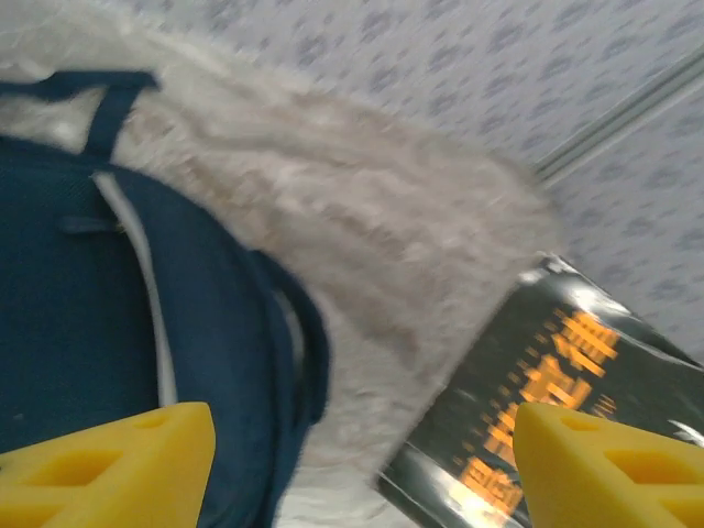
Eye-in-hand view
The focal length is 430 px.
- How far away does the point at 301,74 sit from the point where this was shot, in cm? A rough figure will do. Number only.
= 59
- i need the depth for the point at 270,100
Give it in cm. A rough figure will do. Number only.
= 53
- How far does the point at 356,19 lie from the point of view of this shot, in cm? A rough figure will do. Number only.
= 56
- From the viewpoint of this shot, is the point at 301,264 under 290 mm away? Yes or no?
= no
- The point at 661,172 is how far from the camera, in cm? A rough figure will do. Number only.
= 71
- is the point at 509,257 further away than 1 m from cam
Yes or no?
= no
